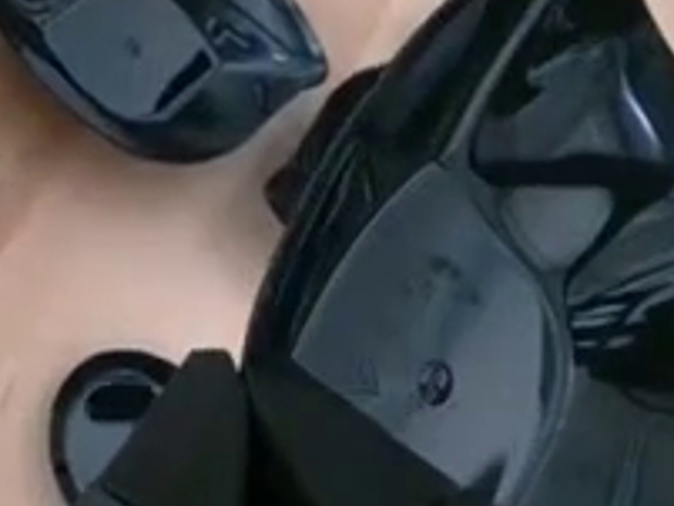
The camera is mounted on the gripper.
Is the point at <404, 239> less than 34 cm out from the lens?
yep

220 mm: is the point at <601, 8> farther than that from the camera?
nope

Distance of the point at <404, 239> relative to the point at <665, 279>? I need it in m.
~0.040 m

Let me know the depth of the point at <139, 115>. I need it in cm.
~29.8 cm

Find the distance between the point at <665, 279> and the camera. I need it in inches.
~6.1 in

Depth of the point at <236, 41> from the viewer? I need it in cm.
~31.4 cm

